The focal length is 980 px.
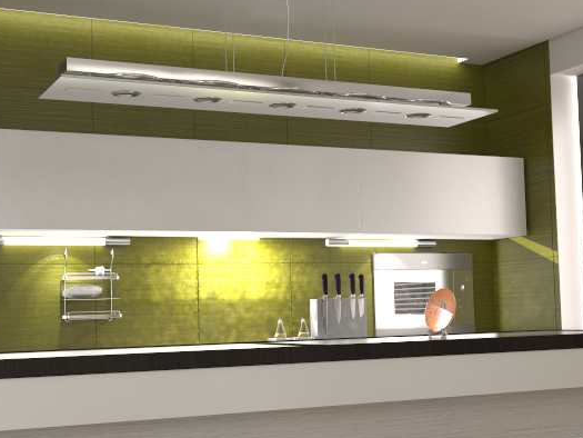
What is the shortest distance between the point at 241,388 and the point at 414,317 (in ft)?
8.46

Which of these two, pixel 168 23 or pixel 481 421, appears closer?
pixel 481 421

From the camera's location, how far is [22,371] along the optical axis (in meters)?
2.73

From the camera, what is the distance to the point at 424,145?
5.61 meters

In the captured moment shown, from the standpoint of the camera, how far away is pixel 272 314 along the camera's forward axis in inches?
200

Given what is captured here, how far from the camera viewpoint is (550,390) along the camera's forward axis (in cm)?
381

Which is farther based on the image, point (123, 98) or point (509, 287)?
point (509, 287)

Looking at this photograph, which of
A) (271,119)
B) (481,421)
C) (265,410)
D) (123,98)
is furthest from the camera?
(271,119)

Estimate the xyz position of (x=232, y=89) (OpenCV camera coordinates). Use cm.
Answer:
(-20, -43, 330)

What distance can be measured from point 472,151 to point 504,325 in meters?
1.02

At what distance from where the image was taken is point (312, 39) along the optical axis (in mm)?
5199

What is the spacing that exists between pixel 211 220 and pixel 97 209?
1.80 ft

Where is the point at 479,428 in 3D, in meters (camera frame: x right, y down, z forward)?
(0.70, 0.78, 3.65)

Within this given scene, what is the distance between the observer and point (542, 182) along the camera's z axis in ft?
17.6

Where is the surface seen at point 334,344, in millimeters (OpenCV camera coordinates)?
(148, 428, 3361)

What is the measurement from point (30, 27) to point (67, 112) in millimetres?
433

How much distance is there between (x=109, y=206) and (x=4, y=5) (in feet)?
3.39

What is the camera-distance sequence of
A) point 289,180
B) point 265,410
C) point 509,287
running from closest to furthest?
1. point 265,410
2. point 289,180
3. point 509,287

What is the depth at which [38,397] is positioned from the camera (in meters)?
2.75

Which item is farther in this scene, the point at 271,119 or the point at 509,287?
the point at 509,287

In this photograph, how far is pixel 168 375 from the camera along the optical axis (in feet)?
9.58

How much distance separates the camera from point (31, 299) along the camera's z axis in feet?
14.9

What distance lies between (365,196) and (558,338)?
1.64 metres
